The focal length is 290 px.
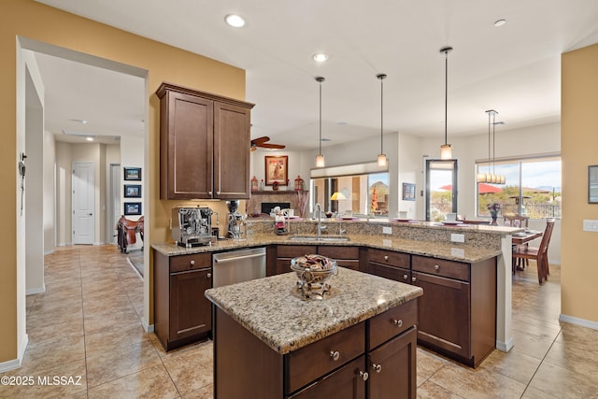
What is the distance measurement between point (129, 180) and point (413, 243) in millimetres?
7092

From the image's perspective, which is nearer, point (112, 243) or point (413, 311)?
point (413, 311)

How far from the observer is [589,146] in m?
3.04

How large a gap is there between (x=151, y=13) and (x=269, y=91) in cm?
197

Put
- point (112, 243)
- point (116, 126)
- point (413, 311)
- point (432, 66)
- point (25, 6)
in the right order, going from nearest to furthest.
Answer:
point (413, 311) < point (25, 6) < point (432, 66) < point (116, 126) < point (112, 243)

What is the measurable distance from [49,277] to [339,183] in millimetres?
6848

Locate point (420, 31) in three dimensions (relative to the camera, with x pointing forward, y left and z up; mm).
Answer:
(2727, -1161, 1602)

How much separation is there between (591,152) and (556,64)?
116cm

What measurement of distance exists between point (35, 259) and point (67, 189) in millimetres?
4966

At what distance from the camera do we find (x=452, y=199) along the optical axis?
743 cm

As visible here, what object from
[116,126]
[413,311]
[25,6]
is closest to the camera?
[413,311]

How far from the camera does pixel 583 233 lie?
3.07 metres

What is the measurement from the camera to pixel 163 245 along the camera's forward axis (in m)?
2.82

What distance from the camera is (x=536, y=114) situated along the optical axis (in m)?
5.36

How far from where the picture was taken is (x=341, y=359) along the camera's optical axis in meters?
1.14

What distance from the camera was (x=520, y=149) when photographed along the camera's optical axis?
6.44 m

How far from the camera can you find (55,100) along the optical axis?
183 inches

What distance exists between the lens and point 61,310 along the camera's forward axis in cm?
339

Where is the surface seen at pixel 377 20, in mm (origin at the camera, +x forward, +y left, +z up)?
(2559, -706, 1603)

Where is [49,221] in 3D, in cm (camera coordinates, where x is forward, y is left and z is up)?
(655, 572, -51)

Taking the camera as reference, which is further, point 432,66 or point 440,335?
point 432,66

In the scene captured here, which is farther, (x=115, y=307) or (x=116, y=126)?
(x=116, y=126)

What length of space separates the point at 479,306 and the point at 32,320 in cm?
446
